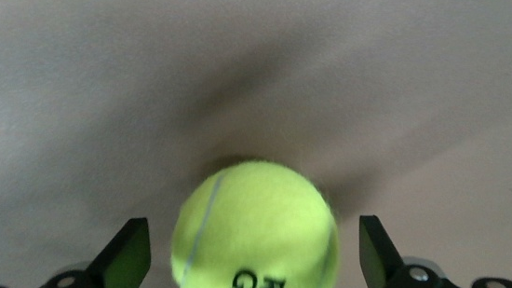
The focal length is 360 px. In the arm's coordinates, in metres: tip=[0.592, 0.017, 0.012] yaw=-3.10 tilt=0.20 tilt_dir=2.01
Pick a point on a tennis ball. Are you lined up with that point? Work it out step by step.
Tennis ball: pixel (254, 245)
Spot straight below the gripper: (255, 224)
Gap right in the image: about 0.000 m
Gap up in the image: about 0.019 m (as if seen from straight overhead; perspective puts the point's pixel below the landing spot)
Image right, in the arm's axes = (cos(yaw), sin(yaw)) = (cos(-3.10), sin(-3.10)) = (-0.999, -0.042)
Image up, in the arm's axes = (-sin(yaw), cos(yaw)) = (0.042, -0.999)
Move = gap right * image right + gap up * image up = 0.000 * (-0.999, -0.042) + 0.019 * (0.042, -0.999) = (0.001, -0.019) m
New position = tip + move = (0.592, 0.017) + (0.001, -0.019) = (0.593, -0.002) m
Distance to move = sqrt(0.001^2 + (-0.019)^2) = 0.019 m
Lined up (within 0.02 m)? 0.019 < 0.02, so yes
